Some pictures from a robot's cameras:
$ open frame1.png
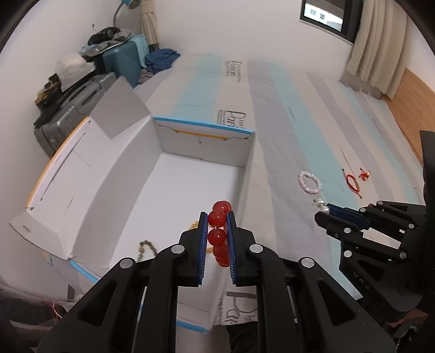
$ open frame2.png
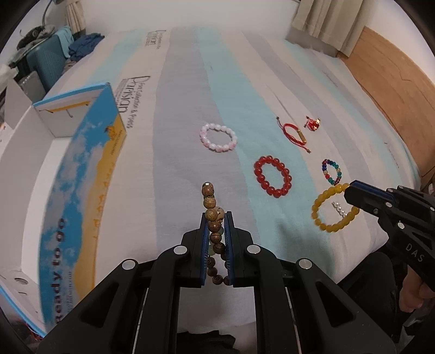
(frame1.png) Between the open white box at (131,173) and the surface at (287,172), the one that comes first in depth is the open white box at (131,173).
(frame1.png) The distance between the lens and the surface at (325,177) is 41.7 cm.
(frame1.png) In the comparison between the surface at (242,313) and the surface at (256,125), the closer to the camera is the surface at (242,313).
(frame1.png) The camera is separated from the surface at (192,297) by 24.1 cm.
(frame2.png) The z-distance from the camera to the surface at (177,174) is 26.1 cm.
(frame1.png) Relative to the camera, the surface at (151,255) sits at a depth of 28.1 cm.
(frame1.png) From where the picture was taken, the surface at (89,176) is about 37.1 cm away.
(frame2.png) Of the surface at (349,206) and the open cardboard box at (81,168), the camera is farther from the surface at (349,206).
